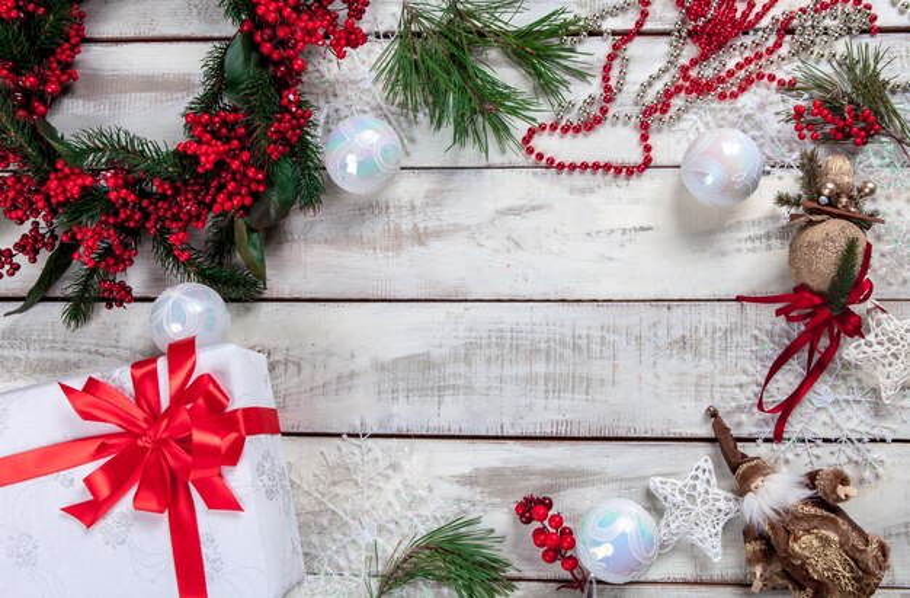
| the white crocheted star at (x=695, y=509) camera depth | 1.26 m |
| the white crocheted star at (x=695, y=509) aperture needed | 0.08 m |
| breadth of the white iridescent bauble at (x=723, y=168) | 0.07 m |
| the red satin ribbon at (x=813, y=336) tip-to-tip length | 0.20 m |
